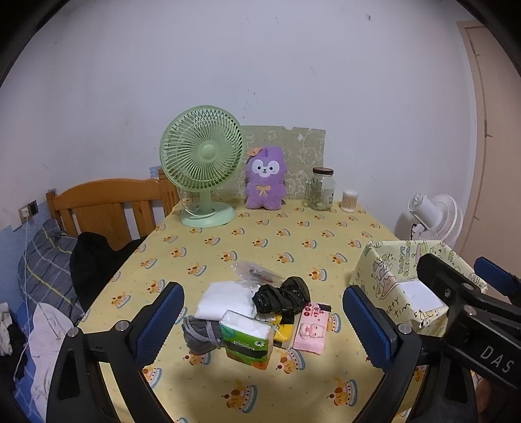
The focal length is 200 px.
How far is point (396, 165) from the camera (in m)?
0.714
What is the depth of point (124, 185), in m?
0.689
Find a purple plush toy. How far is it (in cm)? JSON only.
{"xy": [266, 168], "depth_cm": 64.2}
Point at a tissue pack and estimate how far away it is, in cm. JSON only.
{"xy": [248, 338], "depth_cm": 17.7}
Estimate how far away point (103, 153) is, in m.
0.639
